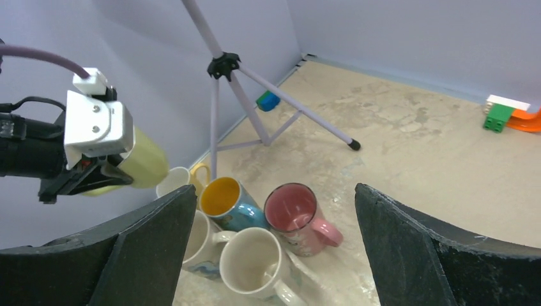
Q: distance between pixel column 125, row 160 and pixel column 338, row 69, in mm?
about 629 mm
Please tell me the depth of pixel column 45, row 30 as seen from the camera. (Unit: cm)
about 49.6 cm
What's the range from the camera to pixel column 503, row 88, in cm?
about 53.8 cm
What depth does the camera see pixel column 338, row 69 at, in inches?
about 31.2 in
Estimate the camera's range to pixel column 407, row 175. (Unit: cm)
about 52.2 cm
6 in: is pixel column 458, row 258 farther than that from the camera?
no
